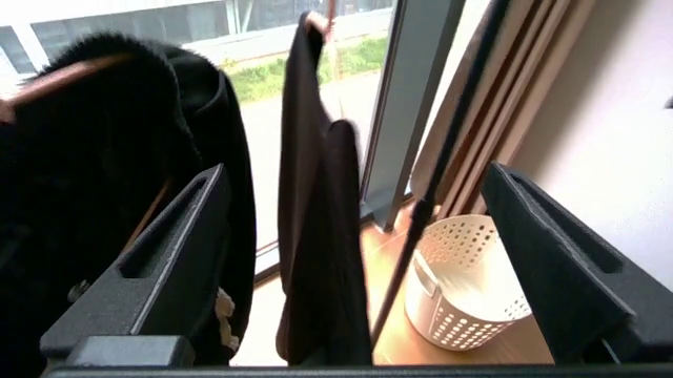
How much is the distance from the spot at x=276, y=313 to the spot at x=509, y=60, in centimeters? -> Roughly 109.3 cm in a straight line.
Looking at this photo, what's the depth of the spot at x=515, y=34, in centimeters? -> Roughly 85.5 cm.
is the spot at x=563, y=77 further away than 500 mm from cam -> Yes.
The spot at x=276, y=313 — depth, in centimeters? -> 121.7 cm.
